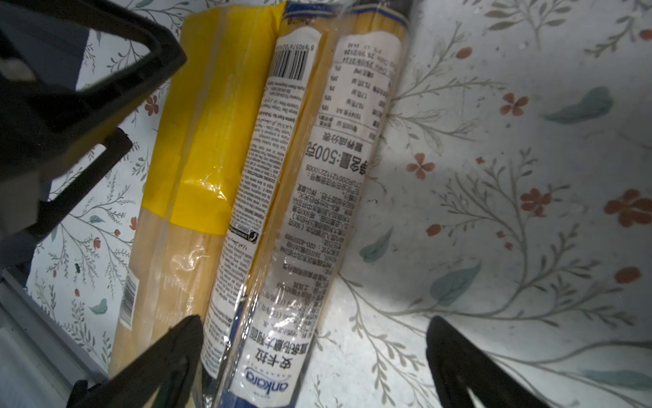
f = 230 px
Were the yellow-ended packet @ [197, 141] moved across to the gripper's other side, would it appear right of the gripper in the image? Yes.
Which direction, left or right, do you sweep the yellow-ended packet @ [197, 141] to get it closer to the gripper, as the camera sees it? Right.
